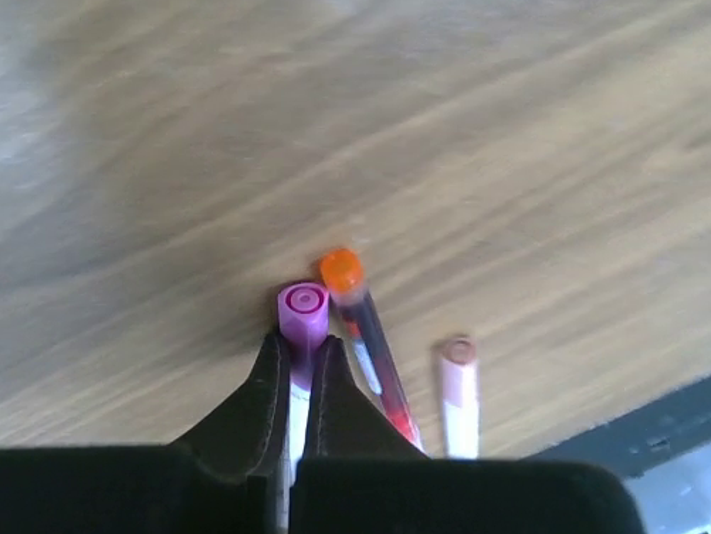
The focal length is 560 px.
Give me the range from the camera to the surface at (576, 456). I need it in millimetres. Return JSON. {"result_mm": 315}
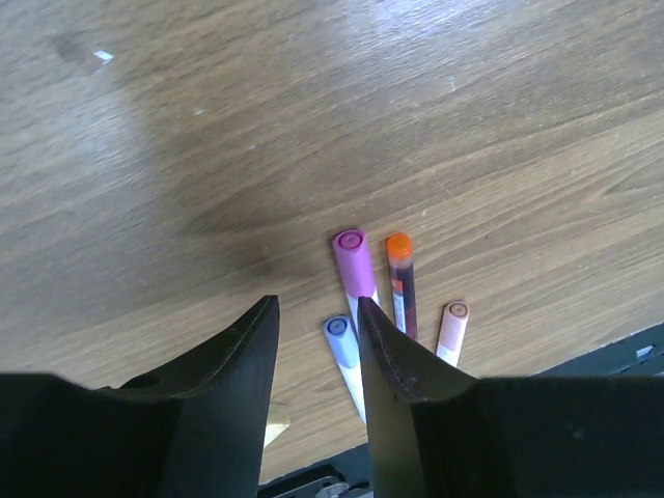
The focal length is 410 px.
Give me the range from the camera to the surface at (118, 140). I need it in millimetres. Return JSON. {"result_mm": 105}
